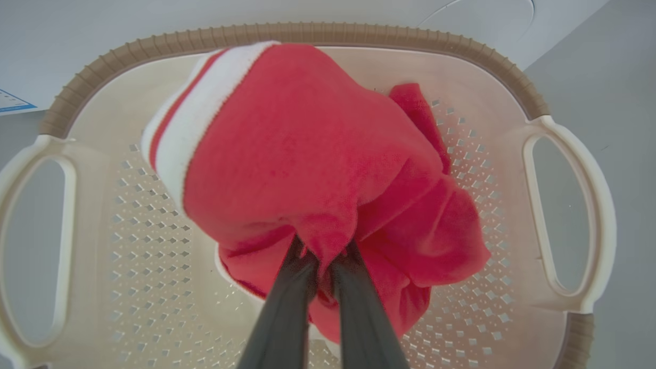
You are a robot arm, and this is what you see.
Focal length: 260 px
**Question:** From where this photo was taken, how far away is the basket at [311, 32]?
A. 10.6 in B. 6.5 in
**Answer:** B

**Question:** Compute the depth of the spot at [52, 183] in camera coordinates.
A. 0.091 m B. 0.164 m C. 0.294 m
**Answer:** B

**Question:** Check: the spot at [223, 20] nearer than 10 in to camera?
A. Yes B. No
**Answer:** A

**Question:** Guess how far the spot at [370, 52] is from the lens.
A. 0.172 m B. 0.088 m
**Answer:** A

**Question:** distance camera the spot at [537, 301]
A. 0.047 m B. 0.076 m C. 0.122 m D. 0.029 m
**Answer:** C

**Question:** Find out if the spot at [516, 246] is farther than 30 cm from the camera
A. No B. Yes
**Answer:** A

